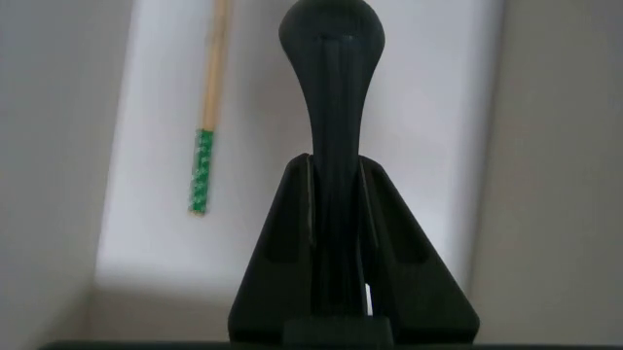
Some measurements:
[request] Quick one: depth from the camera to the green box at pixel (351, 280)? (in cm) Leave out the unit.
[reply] Not found.
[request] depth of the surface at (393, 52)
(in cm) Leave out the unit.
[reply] 29.4
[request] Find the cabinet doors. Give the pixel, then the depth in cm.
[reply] Not in view.
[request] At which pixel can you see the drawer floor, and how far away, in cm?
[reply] (419, 146), 29.4 cm
